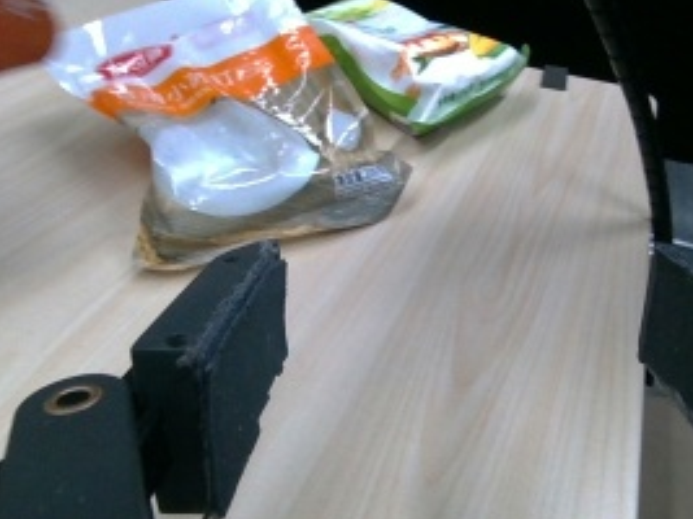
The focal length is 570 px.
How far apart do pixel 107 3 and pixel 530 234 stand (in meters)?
0.50

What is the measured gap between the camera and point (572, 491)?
0.608 feet

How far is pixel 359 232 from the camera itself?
0.975 feet

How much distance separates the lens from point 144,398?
0.07 m

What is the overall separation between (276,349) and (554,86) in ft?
1.37

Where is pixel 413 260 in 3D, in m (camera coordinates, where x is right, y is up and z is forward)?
(0.034, -0.001, 0.278)

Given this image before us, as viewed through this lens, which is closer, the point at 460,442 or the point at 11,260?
the point at 460,442

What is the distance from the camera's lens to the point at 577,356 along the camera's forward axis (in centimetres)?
22.8

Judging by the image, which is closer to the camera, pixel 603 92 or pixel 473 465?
pixel 473 465

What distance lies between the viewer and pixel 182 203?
0.892 ft

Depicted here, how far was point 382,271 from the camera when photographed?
10.74 inches

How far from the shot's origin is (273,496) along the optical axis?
18.9 centimetres

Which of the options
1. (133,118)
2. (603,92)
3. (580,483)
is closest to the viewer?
(580,483)

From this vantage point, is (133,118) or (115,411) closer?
(115,411)

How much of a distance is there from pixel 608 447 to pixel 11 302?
25.2cm

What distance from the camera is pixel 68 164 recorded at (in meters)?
0.35

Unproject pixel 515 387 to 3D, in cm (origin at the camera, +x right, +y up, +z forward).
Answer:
(6.7, -5.1, 21.8)

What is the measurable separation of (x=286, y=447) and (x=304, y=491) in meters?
0.02

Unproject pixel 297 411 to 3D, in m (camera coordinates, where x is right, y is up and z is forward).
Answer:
(-0.018, -0.056, 0.214)

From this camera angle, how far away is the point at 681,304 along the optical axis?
0.281 feet

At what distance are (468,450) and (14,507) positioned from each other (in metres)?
0.17

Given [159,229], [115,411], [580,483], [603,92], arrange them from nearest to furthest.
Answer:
[115,411] < [580,483] < [159,229] < [603,92]

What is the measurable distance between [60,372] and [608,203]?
285 millimetres
